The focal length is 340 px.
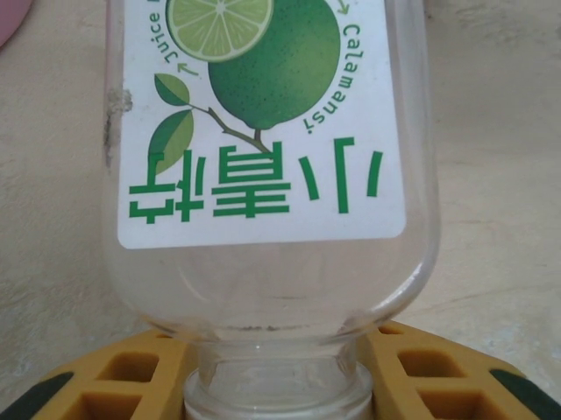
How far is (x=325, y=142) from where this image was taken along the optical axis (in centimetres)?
6.0

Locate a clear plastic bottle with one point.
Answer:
(263, 175)

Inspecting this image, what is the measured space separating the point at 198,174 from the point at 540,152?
0.982ft

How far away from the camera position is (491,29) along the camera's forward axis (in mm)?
301

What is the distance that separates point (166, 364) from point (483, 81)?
0.313 meters

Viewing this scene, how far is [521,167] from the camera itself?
0.833ft

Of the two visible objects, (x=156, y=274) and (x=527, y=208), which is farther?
(x=527, y=208)

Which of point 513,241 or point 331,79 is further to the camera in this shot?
point 513,241

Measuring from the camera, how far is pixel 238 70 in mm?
65

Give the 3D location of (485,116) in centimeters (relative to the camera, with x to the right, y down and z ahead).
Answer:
(16.2, -7.1, 26.4)

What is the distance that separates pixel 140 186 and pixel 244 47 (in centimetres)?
3.3

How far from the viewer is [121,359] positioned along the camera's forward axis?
0.221 ft

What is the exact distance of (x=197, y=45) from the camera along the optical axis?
67 millimetres

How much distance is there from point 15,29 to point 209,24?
0.673ft

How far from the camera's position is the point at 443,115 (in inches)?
10.05

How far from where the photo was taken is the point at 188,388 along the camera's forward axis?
6.1 centimetres

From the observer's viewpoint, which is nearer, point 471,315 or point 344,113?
point 344,113

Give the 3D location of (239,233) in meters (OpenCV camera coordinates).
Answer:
(-0.007, 0.004, 0.060)
